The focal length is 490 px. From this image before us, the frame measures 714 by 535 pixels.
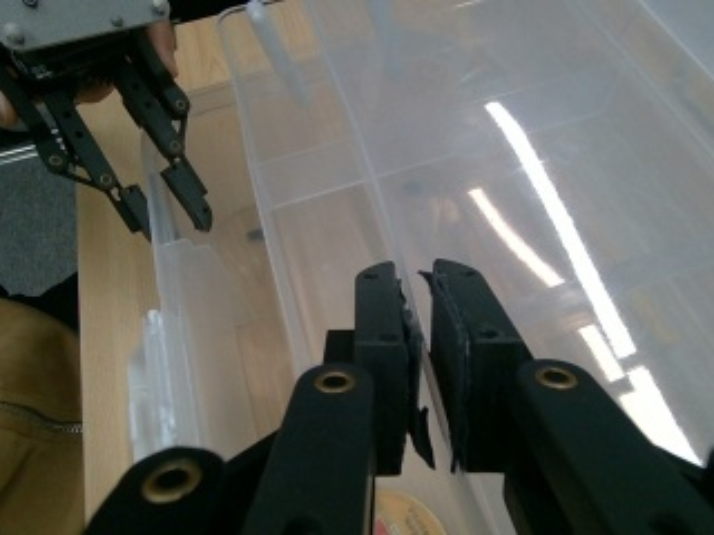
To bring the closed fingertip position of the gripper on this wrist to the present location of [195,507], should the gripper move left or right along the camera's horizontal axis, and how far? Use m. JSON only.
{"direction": "left", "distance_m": 0.030}

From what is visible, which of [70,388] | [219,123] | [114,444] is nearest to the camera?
[114,444]

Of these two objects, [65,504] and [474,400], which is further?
[65,504]

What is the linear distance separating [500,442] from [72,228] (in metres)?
1.282

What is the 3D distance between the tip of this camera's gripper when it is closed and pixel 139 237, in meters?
0.308

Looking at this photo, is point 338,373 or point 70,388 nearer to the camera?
point 338,373

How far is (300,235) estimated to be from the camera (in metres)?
0.305

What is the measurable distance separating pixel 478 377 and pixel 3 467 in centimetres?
30.9

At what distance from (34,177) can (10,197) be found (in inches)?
2.90

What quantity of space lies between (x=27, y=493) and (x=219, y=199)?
22.2 cm

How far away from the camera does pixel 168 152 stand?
0.854ft

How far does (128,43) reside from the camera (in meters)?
0.241

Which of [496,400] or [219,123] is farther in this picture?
[219,123]

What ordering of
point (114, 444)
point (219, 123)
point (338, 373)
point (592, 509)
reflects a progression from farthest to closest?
point (219, 123)
point (114, 444)
point (338, 373)
point (592, 509)

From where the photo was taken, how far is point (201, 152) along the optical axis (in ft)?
1.313

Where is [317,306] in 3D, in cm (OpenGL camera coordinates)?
(-2.1, -2.2, -27.0)

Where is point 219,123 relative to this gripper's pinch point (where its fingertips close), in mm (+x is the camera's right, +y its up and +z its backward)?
(-128, 128, -300)

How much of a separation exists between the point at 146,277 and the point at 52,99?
5.78 inches

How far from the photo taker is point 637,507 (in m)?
0.045

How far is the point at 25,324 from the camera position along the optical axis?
1.127 feet

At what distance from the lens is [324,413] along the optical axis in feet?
0.206

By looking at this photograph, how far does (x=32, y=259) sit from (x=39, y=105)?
1064mm

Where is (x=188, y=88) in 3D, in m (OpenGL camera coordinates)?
(-0.153, 0.163, -0.445)

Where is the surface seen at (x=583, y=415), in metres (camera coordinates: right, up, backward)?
(0.028, -0.019, -0.060)

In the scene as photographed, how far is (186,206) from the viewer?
0.274 meters

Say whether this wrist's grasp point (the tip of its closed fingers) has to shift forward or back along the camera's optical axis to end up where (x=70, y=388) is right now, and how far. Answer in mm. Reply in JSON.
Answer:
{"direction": "forward", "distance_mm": 224}

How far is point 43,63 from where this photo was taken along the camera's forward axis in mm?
216
